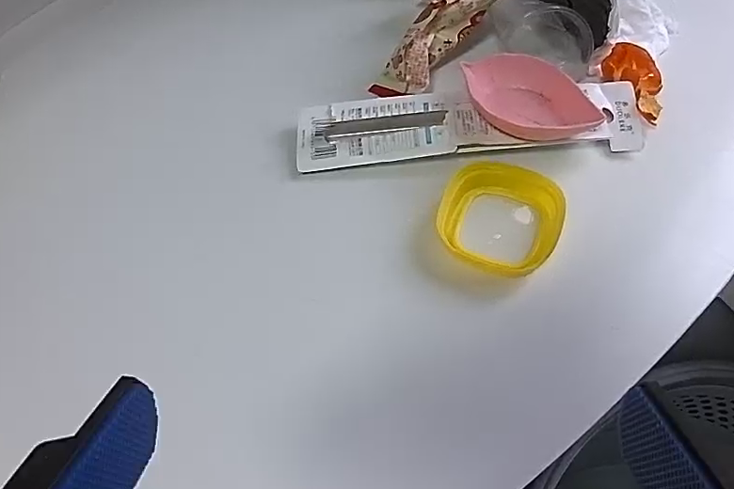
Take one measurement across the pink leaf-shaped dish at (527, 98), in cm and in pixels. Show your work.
Physical size ≈ 7.5 cm
Opposite edges: (470, 97), (586, 97)
Apparent size = 586 − 470 = 116 px
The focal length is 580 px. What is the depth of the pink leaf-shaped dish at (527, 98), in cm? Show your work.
Depth = focal length × physical size ÷ apparent size = 580 × 7.5 ÷ 116 = 37.5 cm
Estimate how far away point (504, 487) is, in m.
0.260
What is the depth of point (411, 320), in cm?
31.4
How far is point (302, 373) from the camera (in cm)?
30.2
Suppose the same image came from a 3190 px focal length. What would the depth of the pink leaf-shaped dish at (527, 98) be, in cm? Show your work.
Depth = focal length × physical size ÷ apparent size = 3190 × 7.5 ÷ 116 = 206.2 cm
